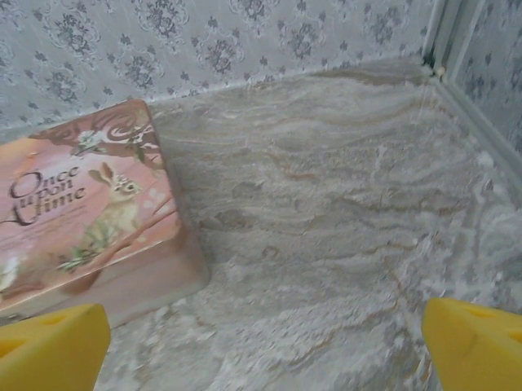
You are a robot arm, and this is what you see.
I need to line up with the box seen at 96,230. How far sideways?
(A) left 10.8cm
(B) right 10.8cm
(A) left 10.8cm
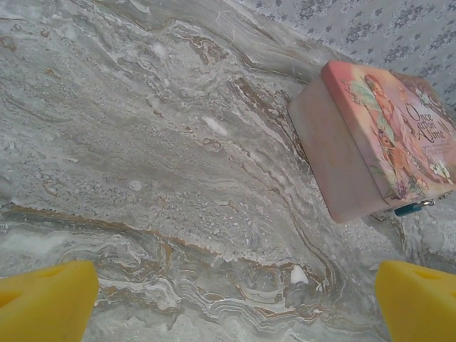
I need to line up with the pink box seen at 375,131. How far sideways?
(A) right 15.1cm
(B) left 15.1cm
(A) right 15.1cm
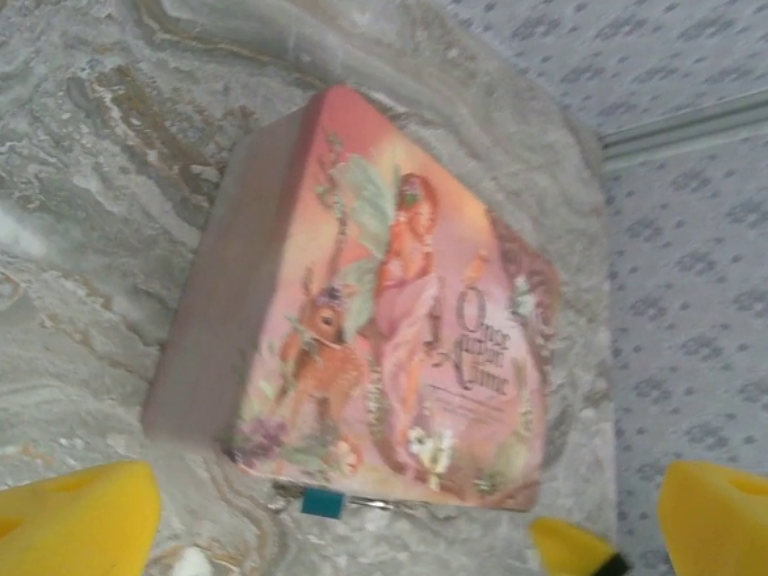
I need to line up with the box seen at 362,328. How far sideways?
Left 1.7cm
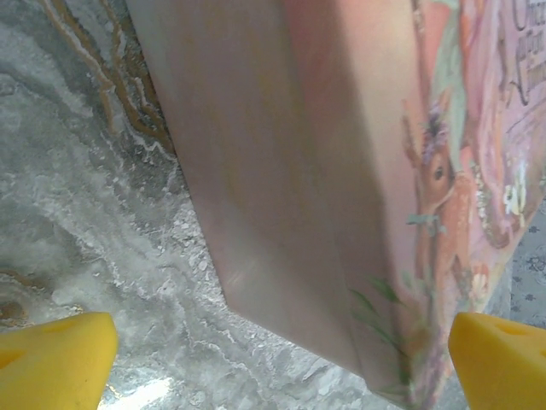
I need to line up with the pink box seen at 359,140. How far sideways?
Right 1.5cm
